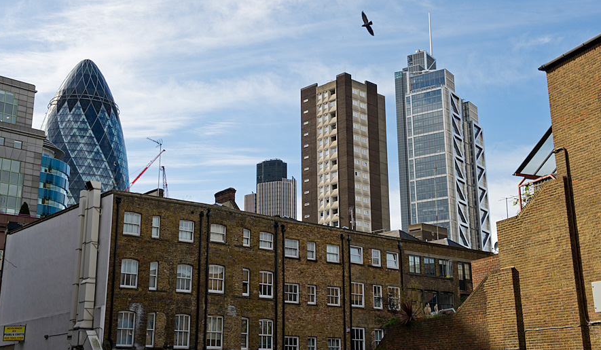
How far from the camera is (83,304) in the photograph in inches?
1513

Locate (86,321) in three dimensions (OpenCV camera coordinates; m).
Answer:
(-12.62, 8.65, 38.03)

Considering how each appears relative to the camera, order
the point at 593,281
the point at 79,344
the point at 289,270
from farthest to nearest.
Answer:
the point at 289,270
the point at 79,344
the point at 593,281

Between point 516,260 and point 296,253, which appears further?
point 296,253

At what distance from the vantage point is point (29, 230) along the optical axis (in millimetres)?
47150

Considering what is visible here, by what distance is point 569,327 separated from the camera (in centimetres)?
2287

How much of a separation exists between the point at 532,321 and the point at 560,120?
775 cm

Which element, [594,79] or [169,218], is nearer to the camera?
[594,79]

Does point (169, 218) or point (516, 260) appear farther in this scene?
point (169, 218)

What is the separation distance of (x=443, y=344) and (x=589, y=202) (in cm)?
971

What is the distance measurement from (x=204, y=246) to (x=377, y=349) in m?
15.5

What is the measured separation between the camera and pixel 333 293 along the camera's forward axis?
48459 millimetres

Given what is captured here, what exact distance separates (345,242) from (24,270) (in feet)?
77.8

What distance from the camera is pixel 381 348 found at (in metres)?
47.6

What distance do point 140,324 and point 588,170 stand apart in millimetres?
26852

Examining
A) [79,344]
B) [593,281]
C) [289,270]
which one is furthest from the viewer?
[289,270]

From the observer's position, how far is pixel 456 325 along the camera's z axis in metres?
28.3

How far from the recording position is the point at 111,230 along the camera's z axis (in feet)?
128

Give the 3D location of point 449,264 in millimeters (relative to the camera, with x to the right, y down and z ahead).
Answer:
(13073, 7845, 56477)

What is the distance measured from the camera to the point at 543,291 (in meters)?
24.0

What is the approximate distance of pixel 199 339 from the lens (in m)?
40.8

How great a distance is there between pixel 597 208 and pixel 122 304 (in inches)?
1067

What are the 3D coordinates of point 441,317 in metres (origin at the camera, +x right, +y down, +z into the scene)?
(6.44, 6.50, 29.56)
